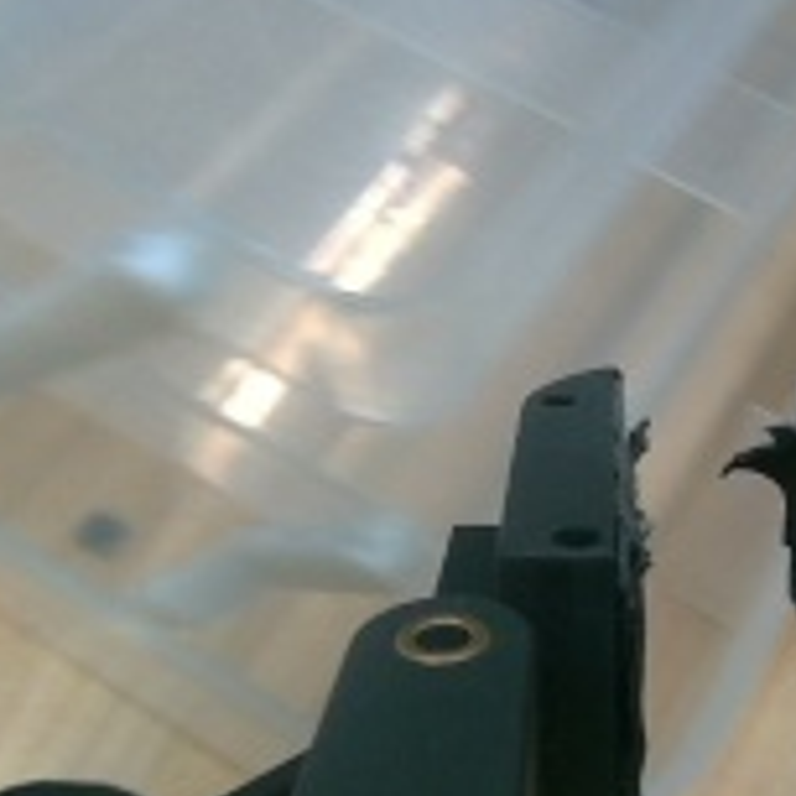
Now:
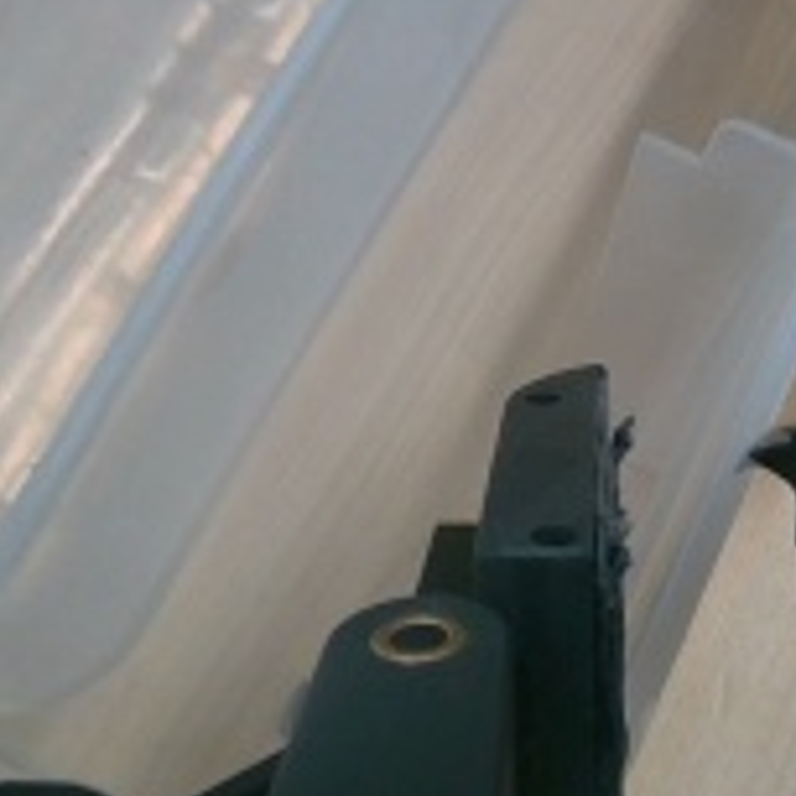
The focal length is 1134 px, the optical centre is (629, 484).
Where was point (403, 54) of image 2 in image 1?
[584, 346]
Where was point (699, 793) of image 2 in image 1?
out of view
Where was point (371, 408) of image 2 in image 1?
hidden
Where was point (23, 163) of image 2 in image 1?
[335, 402]
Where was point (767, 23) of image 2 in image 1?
out of view
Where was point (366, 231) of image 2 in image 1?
hidden
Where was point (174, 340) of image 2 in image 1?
[422, 521]
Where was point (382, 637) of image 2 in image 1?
on the gripper
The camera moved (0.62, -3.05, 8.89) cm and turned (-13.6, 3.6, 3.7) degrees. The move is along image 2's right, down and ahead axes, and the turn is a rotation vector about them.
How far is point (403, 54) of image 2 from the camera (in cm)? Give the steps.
Same point in image 1: (584, 346)
Lens distortion: small
Without the rotation = (584, 346) rotated by (13.6, -3.6, -3.7) degrees = (489, 64)
Parallax in x = 489 - 403 = 86 px
Pixels from centre = 489 - 629 = -140 px
Depth = (focal length × move right - pixels from centre × move ahead) / parallax = (1134 × 0.62 - (-140) × 8.89) / 86 = (703.08 - (-1244.6)) / 86 = 1947.68 / 86 = 22.6 cm
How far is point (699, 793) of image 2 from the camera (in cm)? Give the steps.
Same point in image 1: out of view, so can't triangulate
Depth by eye ≈ 19.3 cm
